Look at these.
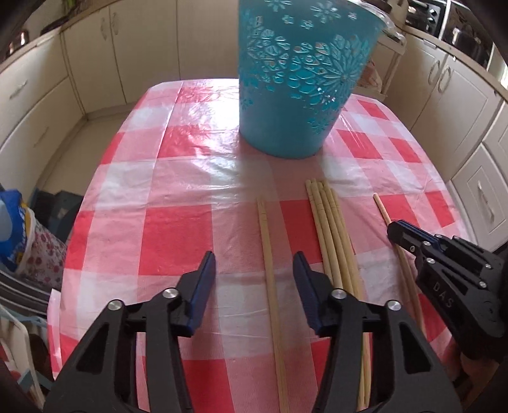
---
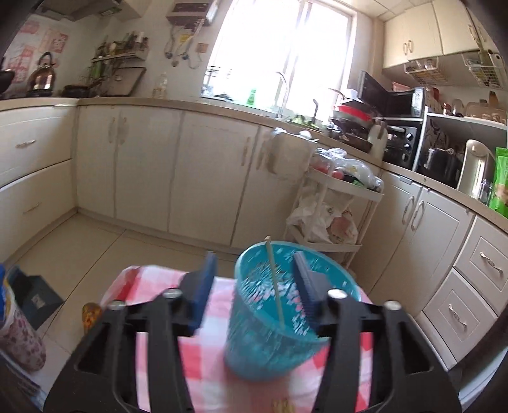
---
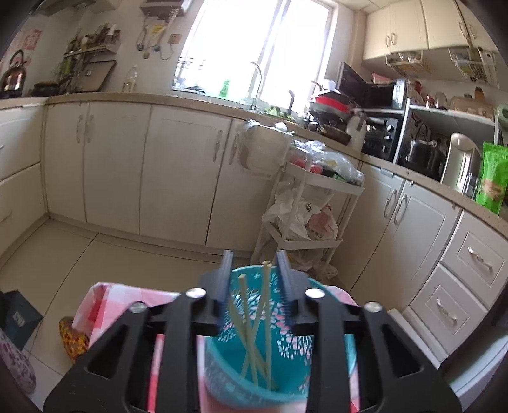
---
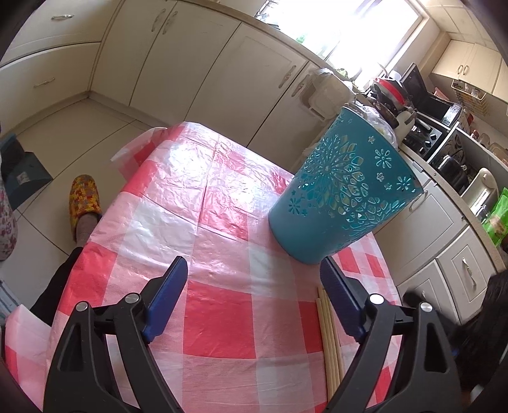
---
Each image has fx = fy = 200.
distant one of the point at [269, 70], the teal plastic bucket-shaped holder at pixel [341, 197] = the point at [269, 70]
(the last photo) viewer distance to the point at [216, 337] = 12 cm
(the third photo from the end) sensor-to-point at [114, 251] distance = 86 cm
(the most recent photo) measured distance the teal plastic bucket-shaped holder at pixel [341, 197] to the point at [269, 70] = 86 cm
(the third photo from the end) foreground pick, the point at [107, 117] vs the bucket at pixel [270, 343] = the bucket at pixel [270, 343]
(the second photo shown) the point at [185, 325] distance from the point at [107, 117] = 118 cm
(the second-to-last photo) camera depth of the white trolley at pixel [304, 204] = 76 cm
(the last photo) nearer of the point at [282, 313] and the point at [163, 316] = the point at [163, 316]
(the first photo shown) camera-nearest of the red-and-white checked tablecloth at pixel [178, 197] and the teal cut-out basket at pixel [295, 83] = the teal cut-out basket
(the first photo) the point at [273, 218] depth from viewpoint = 16 cm
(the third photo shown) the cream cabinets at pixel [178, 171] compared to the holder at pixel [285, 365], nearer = the holder
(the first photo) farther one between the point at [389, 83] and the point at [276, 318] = the point at [389, 83]
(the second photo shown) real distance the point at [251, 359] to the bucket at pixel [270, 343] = 5 cm
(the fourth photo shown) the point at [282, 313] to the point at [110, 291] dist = 14 cm
